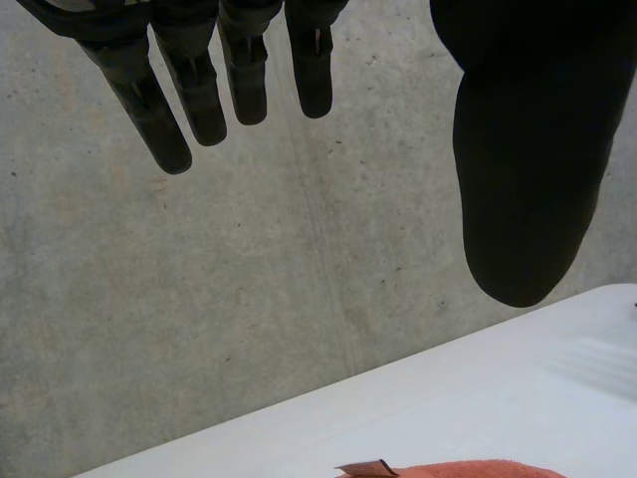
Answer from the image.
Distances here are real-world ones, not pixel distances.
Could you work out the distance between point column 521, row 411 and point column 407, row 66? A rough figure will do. 63 cm
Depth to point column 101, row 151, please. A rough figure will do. 61 cm
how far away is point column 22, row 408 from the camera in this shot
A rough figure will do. 58 cm
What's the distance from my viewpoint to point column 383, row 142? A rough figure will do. 75 cm
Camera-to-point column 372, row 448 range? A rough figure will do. 47 cm
